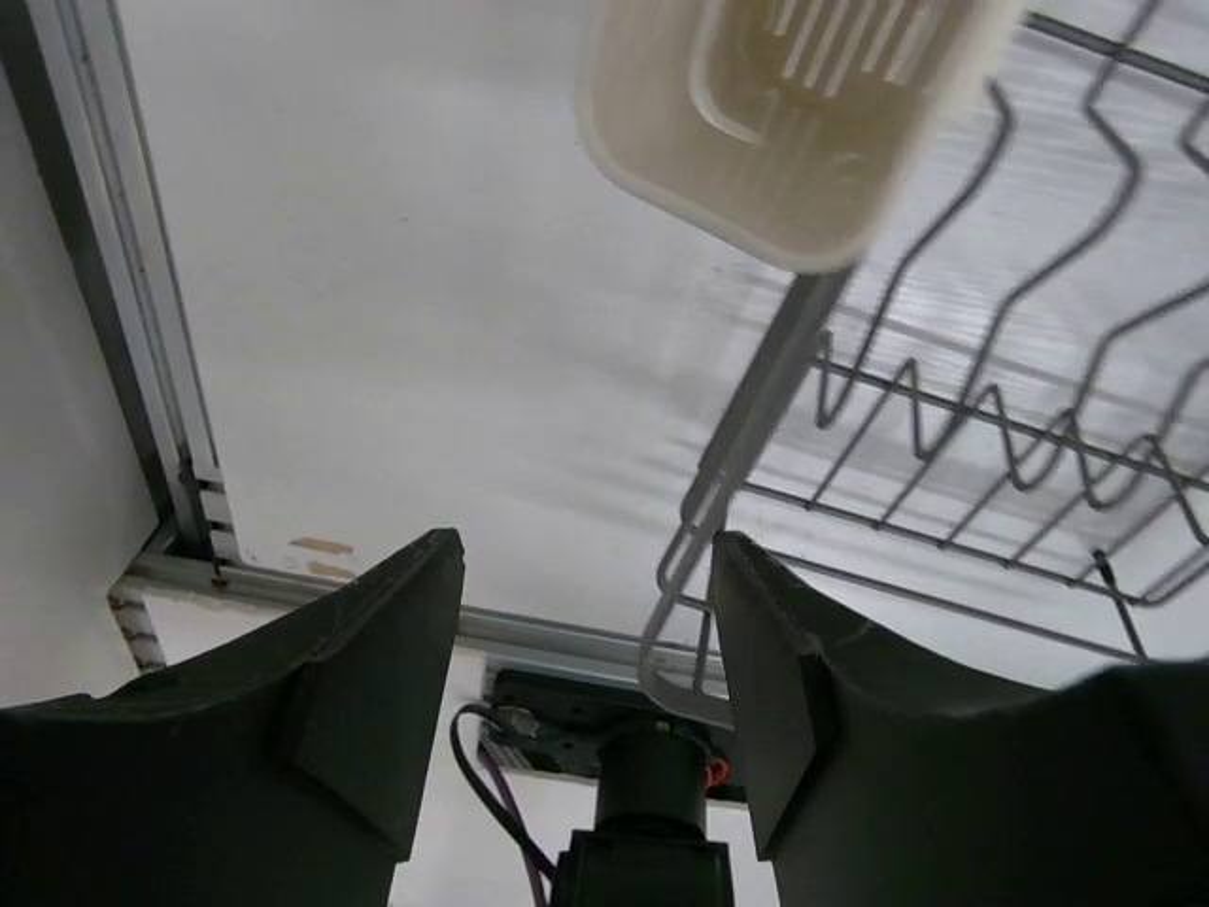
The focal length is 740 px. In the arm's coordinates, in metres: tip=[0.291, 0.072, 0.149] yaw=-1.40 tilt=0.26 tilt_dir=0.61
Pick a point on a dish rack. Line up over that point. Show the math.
Dish rack: pixel (875, 388)
Spot straight below the gripper: (635, 272)
Offset right in the picture ≈ 0.089 m
Offset up in the picture ≈ -0.042 m
Picture right, in the arm's axes = (cos(yaw), sin(yaw)) = (cos(-1.40), sin(-1.40)) = (0.170, -0.985)
Picture up, in the arm's axes = (-sin(yaw), cos(yaw)) = (0.985, 0.170)
Move = offset right * picture right + offset up * picture up = 0.089 * (0.170, -0.985) + (-0.042) * (0.985, 0.170) = (-0.026, -0.095) m
Goal = tip + move = (0.291, 0.072) + (-0.026, -0.095) = (0.265, -0.023) m
Distance to move = sqrt((-0.026)^2 + (-0.095)^2) = 0.098 m
Lined up already (within 0.02 m)? 0.098 >= 0.02, so no
